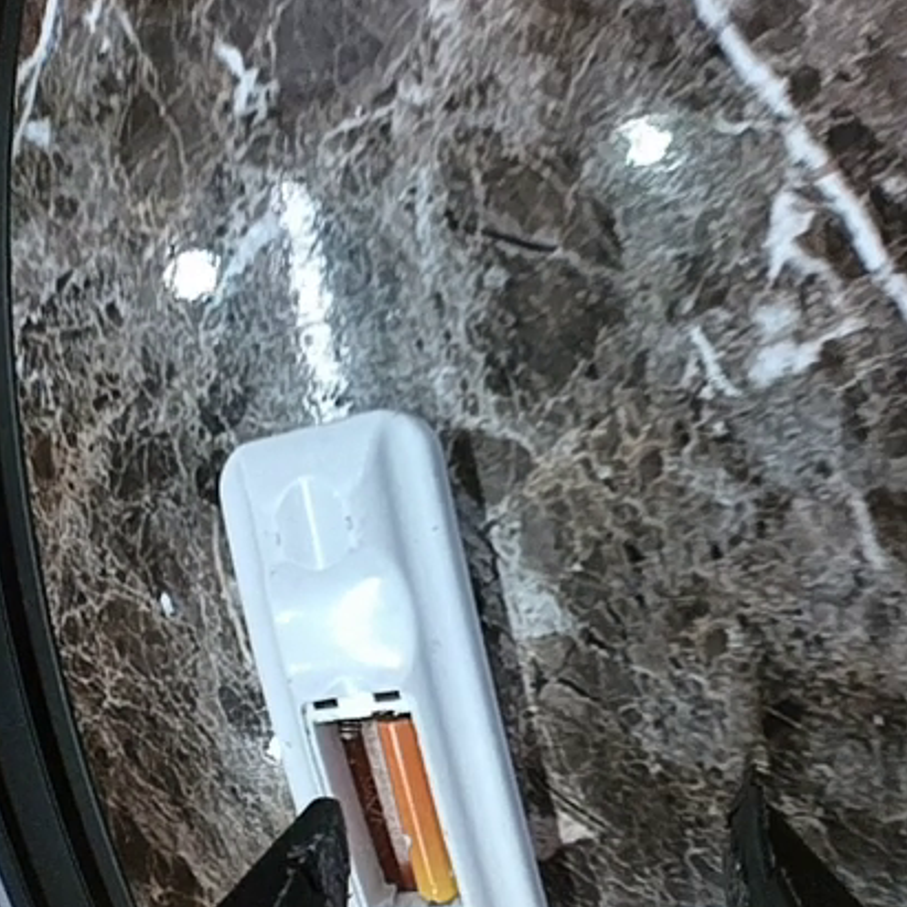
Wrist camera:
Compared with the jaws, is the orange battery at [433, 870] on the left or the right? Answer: Looks like left.
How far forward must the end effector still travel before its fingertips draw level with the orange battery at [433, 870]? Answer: 2.7 cm.
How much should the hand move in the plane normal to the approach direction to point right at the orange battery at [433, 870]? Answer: Go 2.1 cm left and 5.3 cm down.
